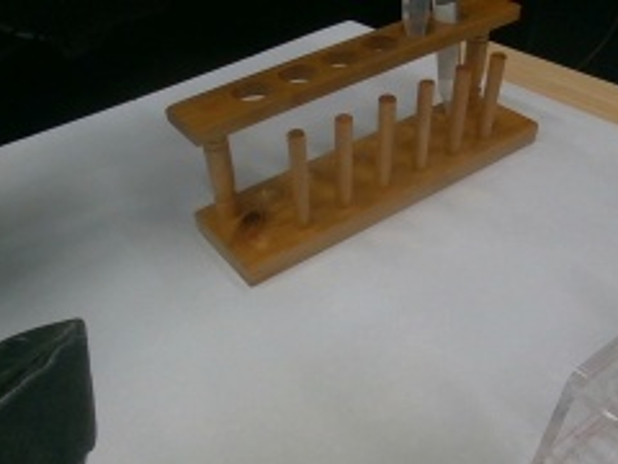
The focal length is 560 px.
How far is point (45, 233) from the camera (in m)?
0.367
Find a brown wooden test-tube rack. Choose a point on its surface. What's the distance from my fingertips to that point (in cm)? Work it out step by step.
Where the fingertips would meet: pixel (352, 351), depth ≈ 11.2 cm
Brown wooden test-tube rack: pixel (274, 222), depth ≈ 33.3 cm
Forward = object depth - fingertip depth = 33.3 - 11.2 = 22.1 cm
Right of the fingertips ≈ -2.8 cm
Down from the fingertips ≈ -6.0 cm
Distance = √(forward² + right² + down²) = √(22.1² + (-2.8)² + (-6.0)²) = 23.1 cm
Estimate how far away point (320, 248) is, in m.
0.331
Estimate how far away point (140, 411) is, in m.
0.265
